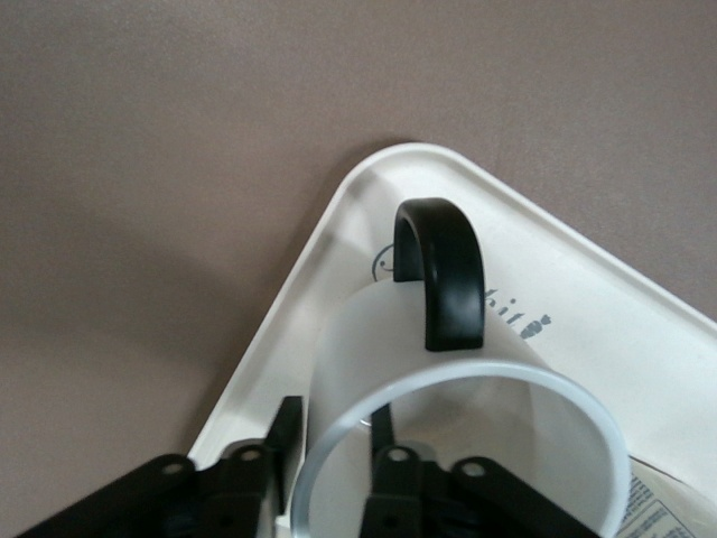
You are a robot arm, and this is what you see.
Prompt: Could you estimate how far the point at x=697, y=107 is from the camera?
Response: 6.9 inches.

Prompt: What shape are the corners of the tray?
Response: The tray corner in view is rounded.

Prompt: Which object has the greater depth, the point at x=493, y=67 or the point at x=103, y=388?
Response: The point at x=103, y=388.

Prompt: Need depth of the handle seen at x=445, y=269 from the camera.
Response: 4.2 inches.

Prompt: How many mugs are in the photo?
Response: There is one mug.

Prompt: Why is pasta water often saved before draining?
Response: Its starch helps thicken sauce

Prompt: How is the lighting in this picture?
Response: Fairly dim, with soft shadows

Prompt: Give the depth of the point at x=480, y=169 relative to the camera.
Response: 6.6 inches.

